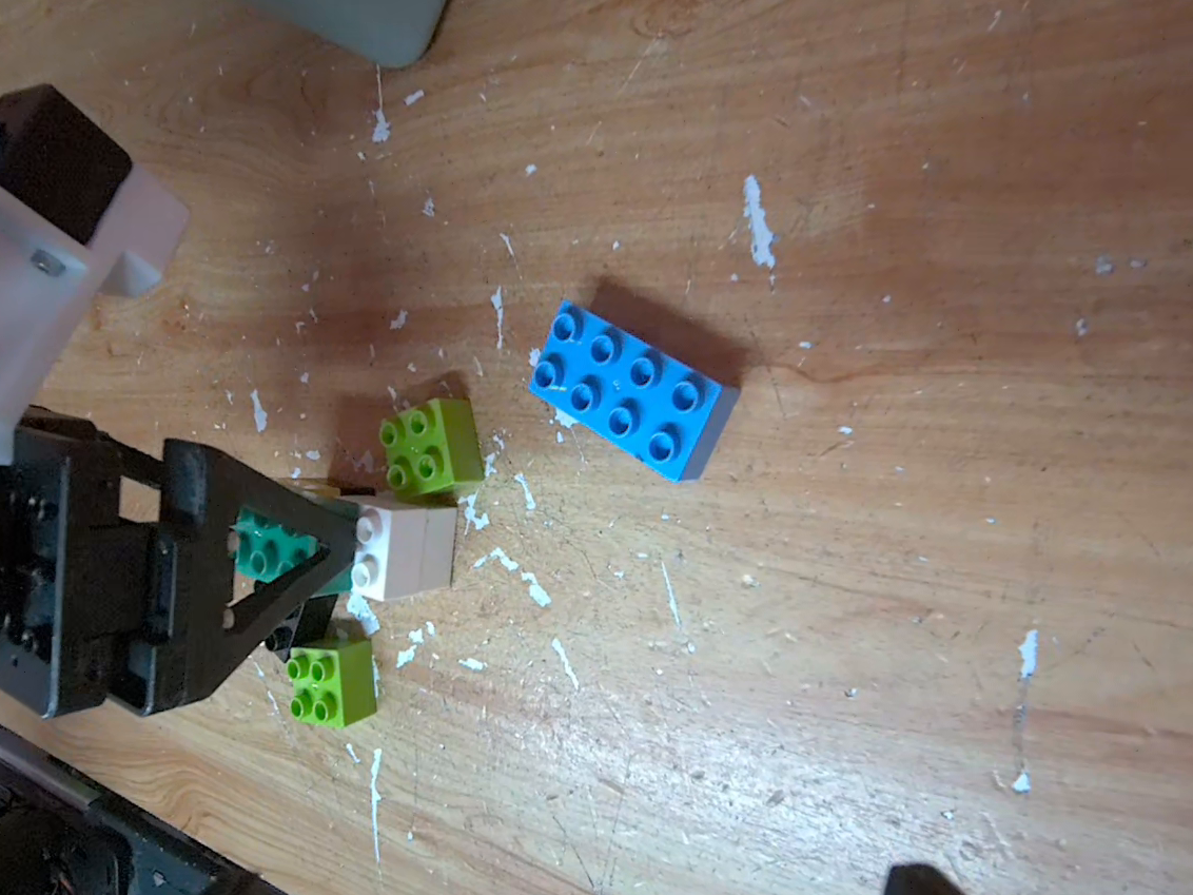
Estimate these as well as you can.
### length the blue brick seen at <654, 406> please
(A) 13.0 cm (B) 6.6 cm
B

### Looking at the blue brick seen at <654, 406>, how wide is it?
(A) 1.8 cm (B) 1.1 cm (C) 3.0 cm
C

